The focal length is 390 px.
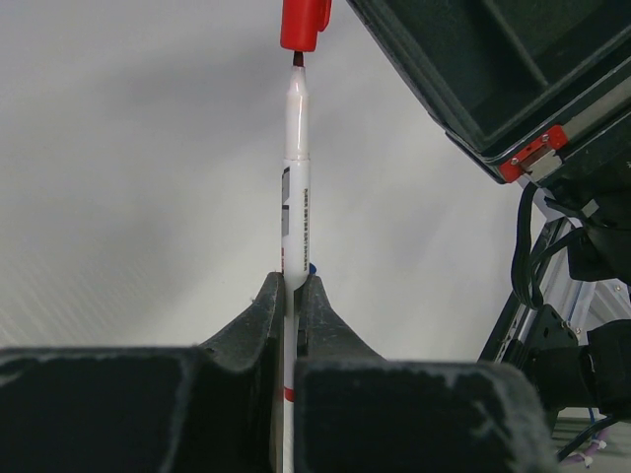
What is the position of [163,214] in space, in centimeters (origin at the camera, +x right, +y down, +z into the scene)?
(-12.3, -2.0, 31.3)

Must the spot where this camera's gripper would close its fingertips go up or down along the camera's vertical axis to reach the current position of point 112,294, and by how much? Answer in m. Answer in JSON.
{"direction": "down", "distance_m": 0.021}

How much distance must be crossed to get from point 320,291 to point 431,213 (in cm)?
37.5

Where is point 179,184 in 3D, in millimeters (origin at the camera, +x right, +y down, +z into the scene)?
(-115, -46, 329)

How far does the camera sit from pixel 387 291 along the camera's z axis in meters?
0.39

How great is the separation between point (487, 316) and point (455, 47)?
16.06 inches

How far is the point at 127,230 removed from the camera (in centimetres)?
29.5

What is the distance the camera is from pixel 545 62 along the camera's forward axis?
0.354 ft

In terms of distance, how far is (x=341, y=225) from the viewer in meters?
0.40

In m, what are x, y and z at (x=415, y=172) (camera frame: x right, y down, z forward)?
(0.126, -0.083, 0.481)

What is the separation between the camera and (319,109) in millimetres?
441

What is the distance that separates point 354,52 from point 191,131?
0.27 m

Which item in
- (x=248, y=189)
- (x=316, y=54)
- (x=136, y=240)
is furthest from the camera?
(x=316, y=54)

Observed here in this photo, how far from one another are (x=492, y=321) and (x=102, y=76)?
0.48 metres

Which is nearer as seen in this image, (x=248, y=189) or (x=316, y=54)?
(x=248, y=189)

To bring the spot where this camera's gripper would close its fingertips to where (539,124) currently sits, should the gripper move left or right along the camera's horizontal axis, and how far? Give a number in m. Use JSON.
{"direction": "right", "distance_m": 0.063}

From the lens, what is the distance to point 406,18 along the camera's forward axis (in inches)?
4.16

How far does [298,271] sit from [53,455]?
0.350ft

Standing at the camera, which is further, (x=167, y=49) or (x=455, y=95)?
(x=167, y=49)

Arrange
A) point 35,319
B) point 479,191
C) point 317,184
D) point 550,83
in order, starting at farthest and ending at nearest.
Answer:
point 479,191, point 317,184, point 35,319, point 550,83

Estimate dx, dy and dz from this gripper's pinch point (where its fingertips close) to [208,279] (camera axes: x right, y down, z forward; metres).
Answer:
(-0.087, 0.014, 0.162)

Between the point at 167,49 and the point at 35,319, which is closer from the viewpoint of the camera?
the point at 35,319

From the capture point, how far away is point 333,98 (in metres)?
0.46

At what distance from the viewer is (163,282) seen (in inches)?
11.58

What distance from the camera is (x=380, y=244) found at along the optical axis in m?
0.41

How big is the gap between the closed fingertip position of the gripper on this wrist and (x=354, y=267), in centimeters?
23.8

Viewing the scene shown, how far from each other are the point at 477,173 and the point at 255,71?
1.099 ft
